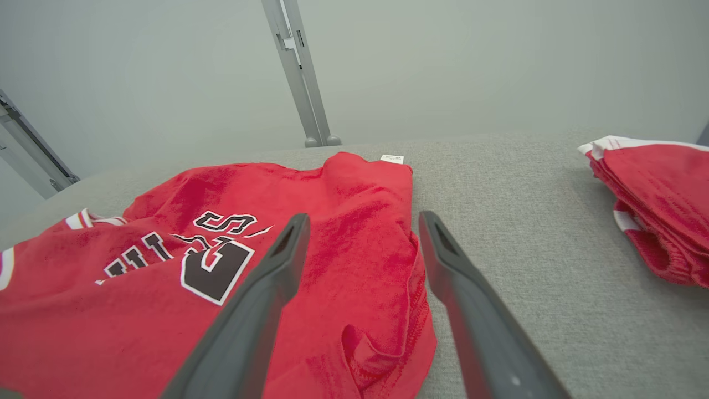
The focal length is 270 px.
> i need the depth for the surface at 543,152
About 0.315 meters
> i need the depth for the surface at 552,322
About 0.166 meters
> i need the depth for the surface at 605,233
About 0.208 meters
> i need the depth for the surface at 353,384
About 0.149 meters
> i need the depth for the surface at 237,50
About 0.672 meters
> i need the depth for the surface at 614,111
About 0.609 meters
